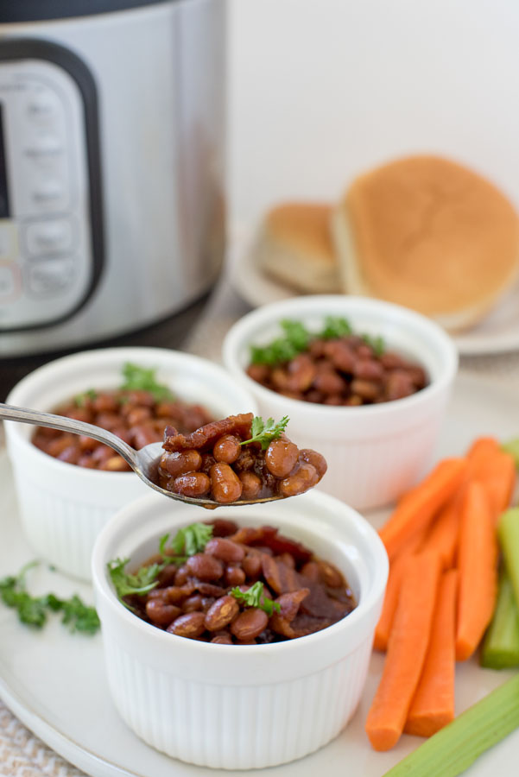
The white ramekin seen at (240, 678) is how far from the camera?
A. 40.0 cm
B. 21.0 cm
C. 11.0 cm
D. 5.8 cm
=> A
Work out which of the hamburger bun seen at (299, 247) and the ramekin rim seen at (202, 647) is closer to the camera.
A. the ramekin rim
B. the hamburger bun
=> A
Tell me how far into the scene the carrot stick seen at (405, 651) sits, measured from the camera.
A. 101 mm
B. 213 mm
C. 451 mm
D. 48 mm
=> C
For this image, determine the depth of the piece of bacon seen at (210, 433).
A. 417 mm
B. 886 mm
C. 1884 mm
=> A
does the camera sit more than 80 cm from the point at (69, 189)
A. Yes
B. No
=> B
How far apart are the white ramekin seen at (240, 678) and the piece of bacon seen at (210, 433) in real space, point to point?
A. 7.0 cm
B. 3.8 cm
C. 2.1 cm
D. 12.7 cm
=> A
